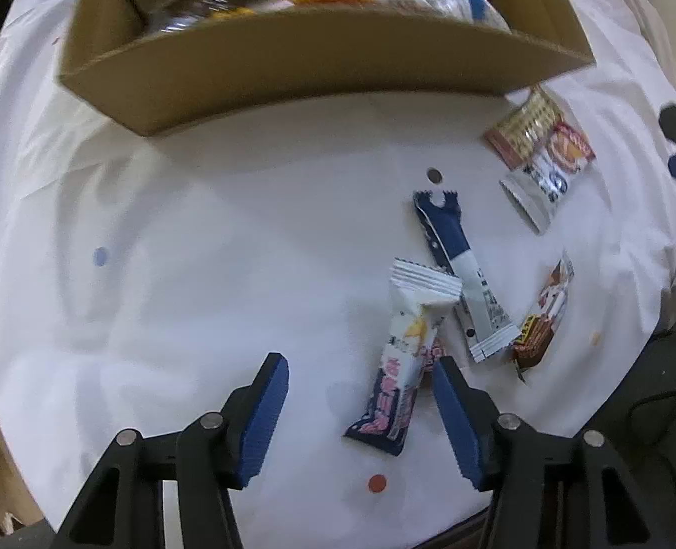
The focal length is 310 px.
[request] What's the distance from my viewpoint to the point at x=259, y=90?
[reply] Approximately 14.1 cm
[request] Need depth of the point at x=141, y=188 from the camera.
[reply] Approximately 14.2 cm
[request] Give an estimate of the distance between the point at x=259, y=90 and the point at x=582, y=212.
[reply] Approximately 23.9 cm
